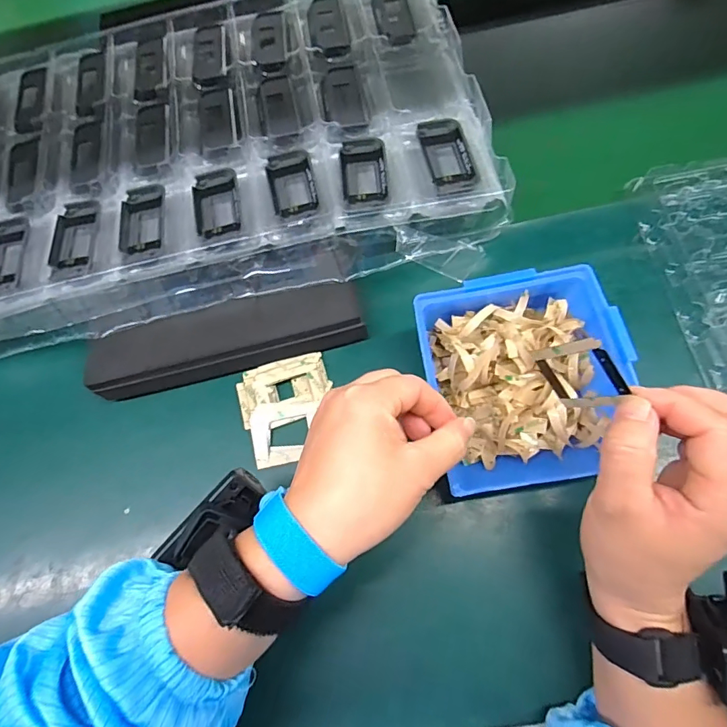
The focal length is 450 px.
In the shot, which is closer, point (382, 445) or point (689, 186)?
point (382, 445)

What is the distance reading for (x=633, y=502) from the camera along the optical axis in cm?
20.7

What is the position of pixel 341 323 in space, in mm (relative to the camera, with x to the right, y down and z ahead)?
(-17, -31, 348)

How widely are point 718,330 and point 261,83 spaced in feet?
1.398

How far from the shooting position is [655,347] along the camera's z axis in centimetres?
35.5

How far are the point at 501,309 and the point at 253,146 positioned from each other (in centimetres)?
25.1

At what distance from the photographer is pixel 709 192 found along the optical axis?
376 millimetres

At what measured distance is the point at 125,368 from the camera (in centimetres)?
35.2

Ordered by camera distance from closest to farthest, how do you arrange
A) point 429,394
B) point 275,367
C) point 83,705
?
point 83,705 → point 429,394 → point 275,367

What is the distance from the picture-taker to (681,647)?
21.8 cm

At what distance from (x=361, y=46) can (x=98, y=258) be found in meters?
0.300

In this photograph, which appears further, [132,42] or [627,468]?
[132,42]

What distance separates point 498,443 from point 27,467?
39.4 centimetres

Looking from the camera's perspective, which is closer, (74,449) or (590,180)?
(74,449)

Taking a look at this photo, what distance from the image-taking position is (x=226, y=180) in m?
0.376

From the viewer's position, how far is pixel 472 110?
1.250ft

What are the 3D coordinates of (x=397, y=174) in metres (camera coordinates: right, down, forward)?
(0.028, -0.153, 0.369)

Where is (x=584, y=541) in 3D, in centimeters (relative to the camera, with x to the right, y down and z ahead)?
(11.4, 9.1, 23.3)

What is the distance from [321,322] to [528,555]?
0.220m

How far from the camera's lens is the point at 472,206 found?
0.353 m

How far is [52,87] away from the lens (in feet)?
1.457

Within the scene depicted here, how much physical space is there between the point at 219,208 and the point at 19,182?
0.647 feet

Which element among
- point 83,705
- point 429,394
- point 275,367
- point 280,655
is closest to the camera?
point 83,705
